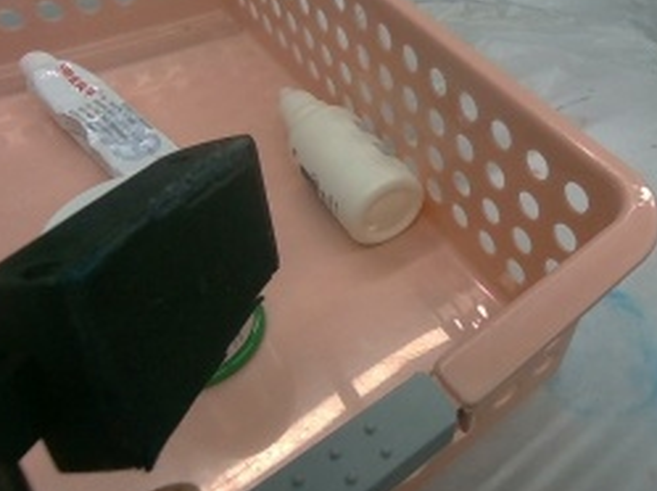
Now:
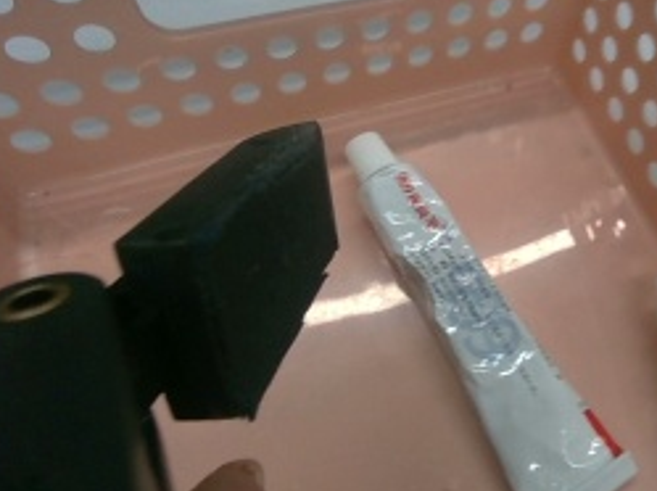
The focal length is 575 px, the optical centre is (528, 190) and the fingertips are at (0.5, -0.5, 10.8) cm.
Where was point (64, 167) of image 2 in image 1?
out of view
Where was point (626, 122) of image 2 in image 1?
[274, 28]
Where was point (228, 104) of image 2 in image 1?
out of view
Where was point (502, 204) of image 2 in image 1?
[176, 93]
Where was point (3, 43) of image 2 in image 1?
out of view
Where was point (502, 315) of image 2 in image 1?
[144, 130]
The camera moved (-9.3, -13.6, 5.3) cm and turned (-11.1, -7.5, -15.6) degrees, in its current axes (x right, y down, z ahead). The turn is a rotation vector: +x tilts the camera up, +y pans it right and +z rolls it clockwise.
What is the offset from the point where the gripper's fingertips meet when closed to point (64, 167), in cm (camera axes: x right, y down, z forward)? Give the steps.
In image 1: out of view, so can't triangulate
Depth ≈ 17.9 cm
Right of the camera ≈ -14.6 cm
Down from the camera ≈ -0.7 cm
From the fingertips = (right, down, depth) - fingertips = (-14.6, -0.7, 17.9) - (0.5, -0.5, 10.8) = (-15.1, -0.2, 7.1) cm
Between the fingers? no
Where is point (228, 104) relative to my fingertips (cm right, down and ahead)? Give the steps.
In image 1: out of view, so can't triangulate
Depth ≈ 18.7 cm
Right of the camera = (x - centre x) · depth / focal length = (228 - 528) · 18.7 / 575 = -9.8 cm
Down from the camera = (y - centre y) · depth / focal length = (104 - 190) · 18.7 / 575 = -2.8 cm
From the fingertips = (right, down, depth) - fingertips = (-9.8, -2.8, 18.7) - (0.5, -0.5, 10.8) = (-10.3, -2.3, 7.9) cm
Between the fingers? no
